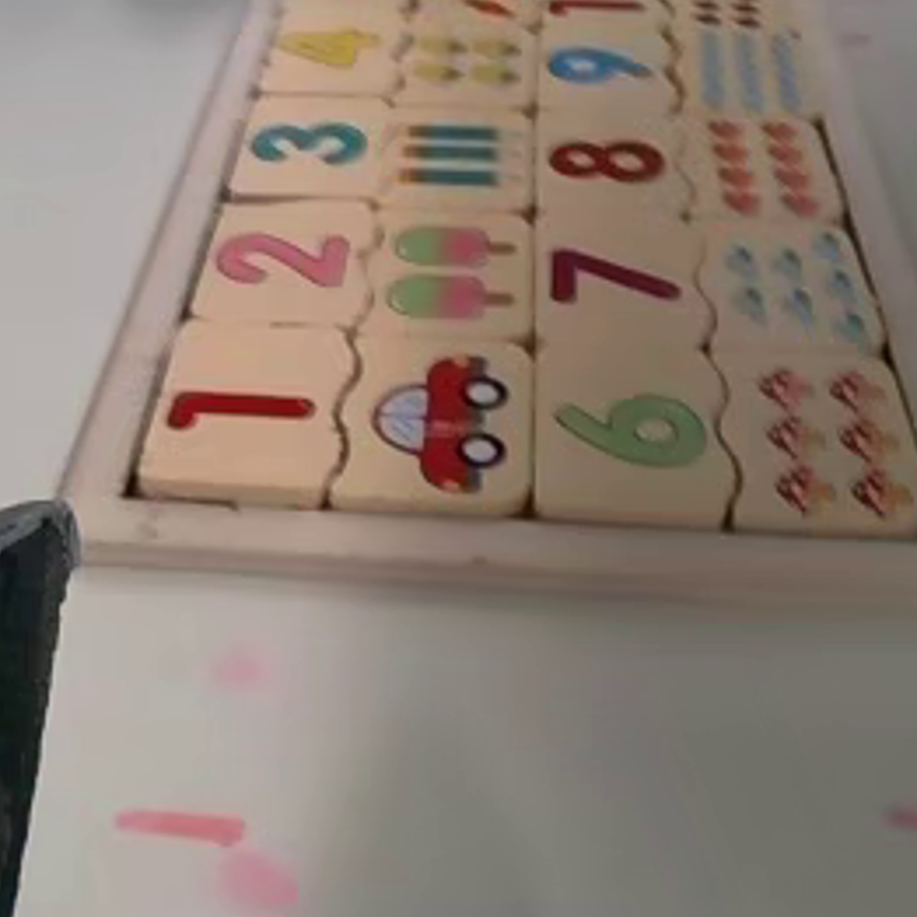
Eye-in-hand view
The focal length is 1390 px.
Input: How far into the scene is the small tile at pixel (x=435, y=418), counting from the camera?
Output: 20.8 cm
Input: Let's figure out how wide the small tile at pixel (x=435, y=418) is.
Output: 2.8 cm
Input: Length of the straight line joining the puzzle board at pixel (x=530, y=292) and the small tile at pixel (x=435, y=418)?
Output: 3.5 cm
